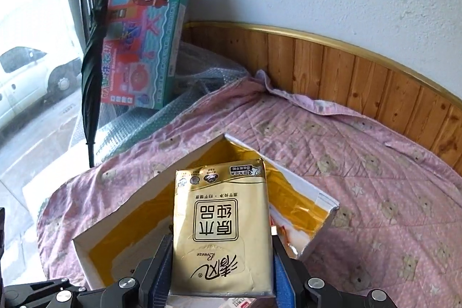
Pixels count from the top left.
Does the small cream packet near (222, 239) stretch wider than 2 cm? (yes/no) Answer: Yes
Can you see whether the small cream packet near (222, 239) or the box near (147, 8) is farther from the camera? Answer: Farther: the box
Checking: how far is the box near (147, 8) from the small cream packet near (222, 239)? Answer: roughly 74.4 cm
